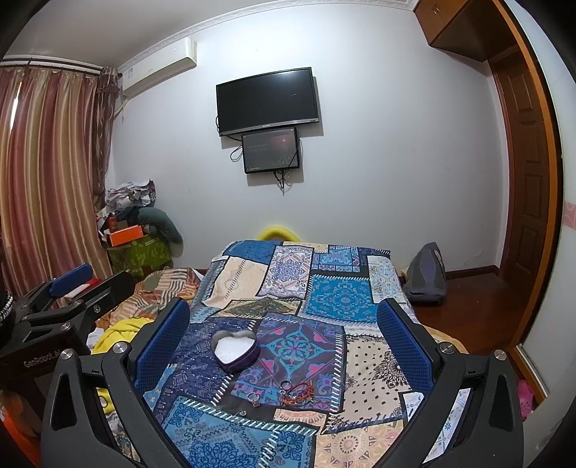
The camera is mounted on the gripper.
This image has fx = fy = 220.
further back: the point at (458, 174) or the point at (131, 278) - The point at (458, 174)
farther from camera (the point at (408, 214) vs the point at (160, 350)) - The point at (408, 214)
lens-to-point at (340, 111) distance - 136 centimeters
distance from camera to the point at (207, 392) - 32 centimeters
